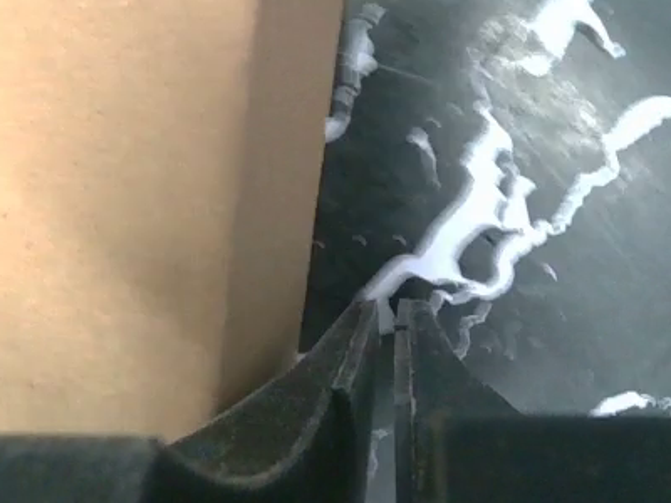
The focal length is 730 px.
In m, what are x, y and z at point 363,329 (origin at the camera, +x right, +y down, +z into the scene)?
(0.005, 0.014, 0.131)

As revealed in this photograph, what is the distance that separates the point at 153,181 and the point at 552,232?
8.0 cm

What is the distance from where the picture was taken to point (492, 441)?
0.036 metres

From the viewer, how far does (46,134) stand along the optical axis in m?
0.144

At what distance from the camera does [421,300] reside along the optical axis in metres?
0.145

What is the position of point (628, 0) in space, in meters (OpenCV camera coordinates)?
(0.055, -0.047, 0.130)

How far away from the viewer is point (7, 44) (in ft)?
0.458

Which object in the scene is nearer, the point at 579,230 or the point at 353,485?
the point at 353,485

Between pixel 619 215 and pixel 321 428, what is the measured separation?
0.087 m

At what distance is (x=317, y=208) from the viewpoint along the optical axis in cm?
14.9

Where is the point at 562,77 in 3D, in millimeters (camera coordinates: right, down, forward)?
(44, -34, 136)

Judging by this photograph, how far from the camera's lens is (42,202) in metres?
0.147

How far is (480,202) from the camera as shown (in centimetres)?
14.5

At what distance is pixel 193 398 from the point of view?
0.147 meters

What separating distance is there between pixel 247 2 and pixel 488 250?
0.067 meters

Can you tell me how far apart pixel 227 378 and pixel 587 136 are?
0.086 m

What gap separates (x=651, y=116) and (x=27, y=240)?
0.125 metres

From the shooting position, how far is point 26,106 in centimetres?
14.3

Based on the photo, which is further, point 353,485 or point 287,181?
point 287,181

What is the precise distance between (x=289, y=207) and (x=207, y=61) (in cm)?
3.2

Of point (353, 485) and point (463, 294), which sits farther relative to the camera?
point (463, 294)
